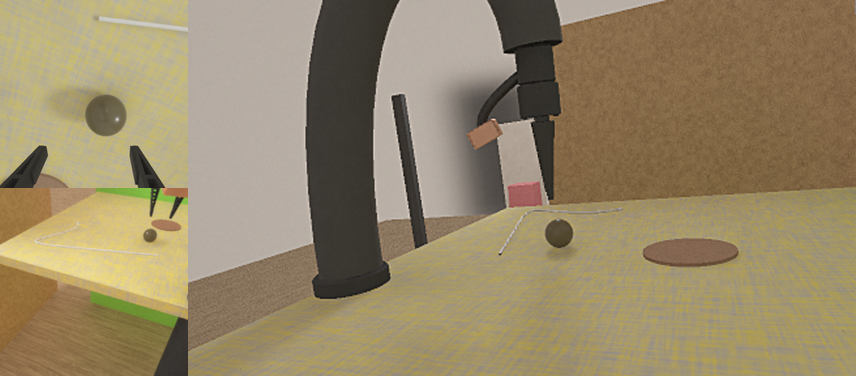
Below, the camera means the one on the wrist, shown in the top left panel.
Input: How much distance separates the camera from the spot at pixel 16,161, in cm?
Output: 19.9 centimeters, roughly.
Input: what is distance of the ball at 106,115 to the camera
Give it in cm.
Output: 13.3 centimeters, roughly.
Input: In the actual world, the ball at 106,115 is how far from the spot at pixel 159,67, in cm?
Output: Roughly 7.5 centimeters.
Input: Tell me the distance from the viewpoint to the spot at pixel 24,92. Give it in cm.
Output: Somewhere near 16.6 centimeters.
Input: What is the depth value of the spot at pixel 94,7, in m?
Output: I'd estimate 0.137 meters.
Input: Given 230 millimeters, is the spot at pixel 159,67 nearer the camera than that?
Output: Yes
